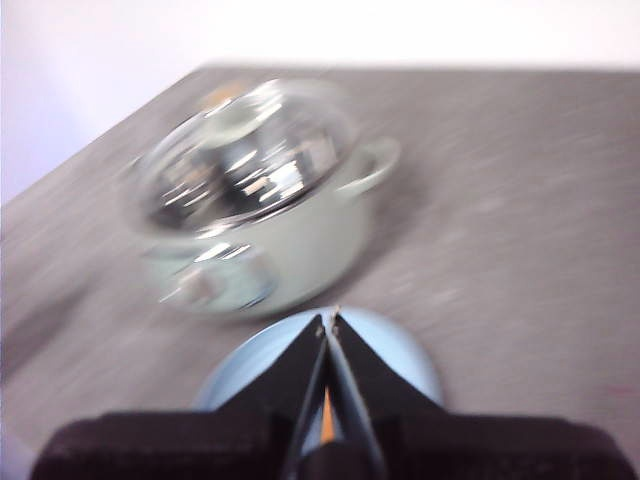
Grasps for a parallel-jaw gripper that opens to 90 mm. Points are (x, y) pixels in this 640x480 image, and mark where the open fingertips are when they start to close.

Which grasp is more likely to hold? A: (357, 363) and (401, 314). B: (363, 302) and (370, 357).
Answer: A

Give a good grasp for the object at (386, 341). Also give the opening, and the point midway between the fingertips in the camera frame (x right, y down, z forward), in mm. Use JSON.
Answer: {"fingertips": [[369, 361], [403, 325]], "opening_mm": 47, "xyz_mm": [54, 96, 413]}

